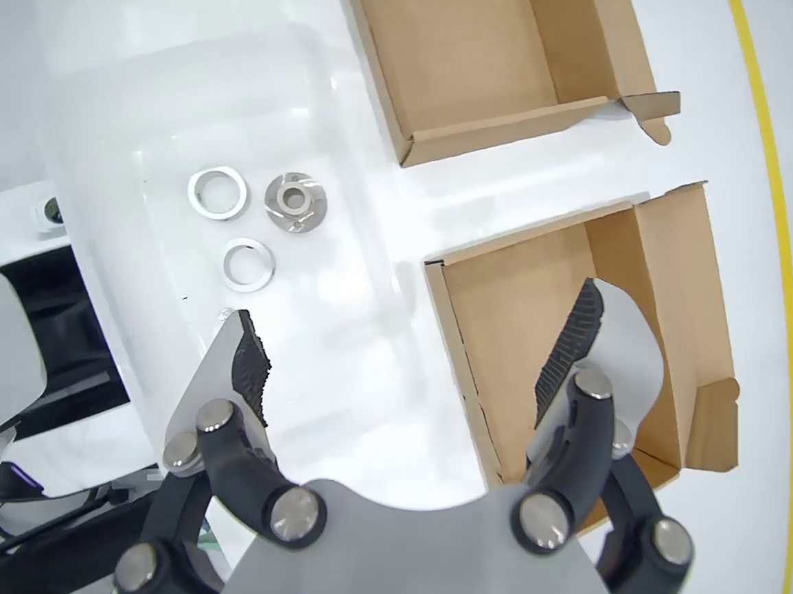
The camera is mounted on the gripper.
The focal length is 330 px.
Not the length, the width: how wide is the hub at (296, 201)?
About 58 mm.
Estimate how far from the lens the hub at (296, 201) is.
About 302 mm.
